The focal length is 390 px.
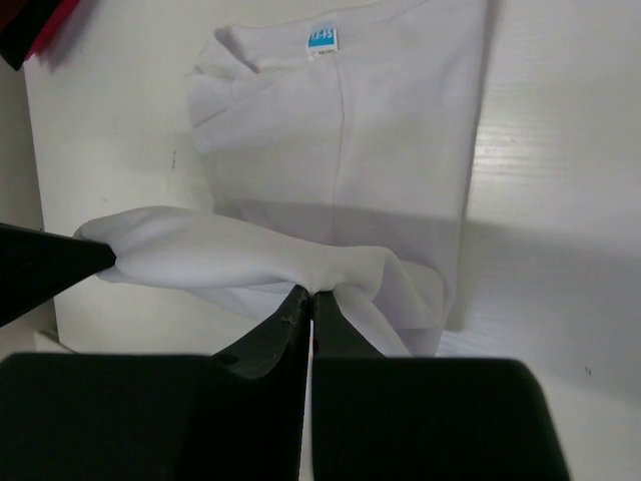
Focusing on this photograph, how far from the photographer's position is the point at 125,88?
0.412 metres

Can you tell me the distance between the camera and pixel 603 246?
0.205 meters

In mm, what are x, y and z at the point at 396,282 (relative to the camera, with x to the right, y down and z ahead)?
(35, 24, 209)

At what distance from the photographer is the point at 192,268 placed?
0.222 metres

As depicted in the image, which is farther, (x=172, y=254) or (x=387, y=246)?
(x=387, y=246)

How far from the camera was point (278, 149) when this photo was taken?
0.310 meters

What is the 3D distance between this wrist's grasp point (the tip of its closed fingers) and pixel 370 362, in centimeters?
11.6

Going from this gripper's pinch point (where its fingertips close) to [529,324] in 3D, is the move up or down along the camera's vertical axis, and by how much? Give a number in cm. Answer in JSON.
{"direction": "down", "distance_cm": 3.2}

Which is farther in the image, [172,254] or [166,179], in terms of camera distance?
[166,179]

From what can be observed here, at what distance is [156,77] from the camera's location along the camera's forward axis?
38.1 cm

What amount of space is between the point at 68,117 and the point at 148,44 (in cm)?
18.8

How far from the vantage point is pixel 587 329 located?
215mm

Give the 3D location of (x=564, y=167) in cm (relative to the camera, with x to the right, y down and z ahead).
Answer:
(12.6, -3.7, 20.9)

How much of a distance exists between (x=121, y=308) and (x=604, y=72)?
0.524 meters

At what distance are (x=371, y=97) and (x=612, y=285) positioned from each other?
179 millimetres

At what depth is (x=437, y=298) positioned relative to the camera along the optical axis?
0.247 metres

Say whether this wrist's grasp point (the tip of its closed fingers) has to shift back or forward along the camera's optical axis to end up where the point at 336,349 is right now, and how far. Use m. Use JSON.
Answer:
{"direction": "back", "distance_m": 0.066}

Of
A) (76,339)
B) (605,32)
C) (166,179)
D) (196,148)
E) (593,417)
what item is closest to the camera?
(605,32)

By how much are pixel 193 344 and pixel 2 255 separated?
0.721 ft

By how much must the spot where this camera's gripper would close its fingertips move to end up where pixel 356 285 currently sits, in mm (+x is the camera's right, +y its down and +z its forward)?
(17, 1, 14)

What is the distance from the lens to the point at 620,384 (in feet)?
0.692

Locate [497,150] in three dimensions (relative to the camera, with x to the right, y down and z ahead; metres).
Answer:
(0.097, -0.050, 0.226)

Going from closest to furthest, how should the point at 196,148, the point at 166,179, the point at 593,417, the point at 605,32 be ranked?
the point at 605,32, the point at 593,417, the point at 196,148, the point at 166,179

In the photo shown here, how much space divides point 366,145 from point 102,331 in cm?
46.1

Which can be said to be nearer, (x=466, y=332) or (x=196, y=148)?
(x=466, y=332)

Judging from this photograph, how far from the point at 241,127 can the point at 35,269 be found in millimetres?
177

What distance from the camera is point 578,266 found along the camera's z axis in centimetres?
21.3
